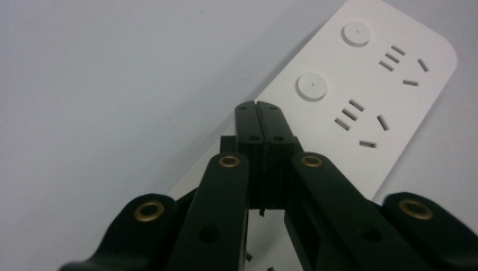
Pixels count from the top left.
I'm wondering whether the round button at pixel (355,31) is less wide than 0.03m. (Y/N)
Y
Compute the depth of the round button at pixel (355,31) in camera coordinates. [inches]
The camera is 5.1in from the round button at pixel (355,31).
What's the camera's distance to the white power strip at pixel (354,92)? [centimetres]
Roughly 12.1cm from the viewpoint.
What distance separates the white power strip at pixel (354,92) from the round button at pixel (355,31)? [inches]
That's roughly 1.4in.
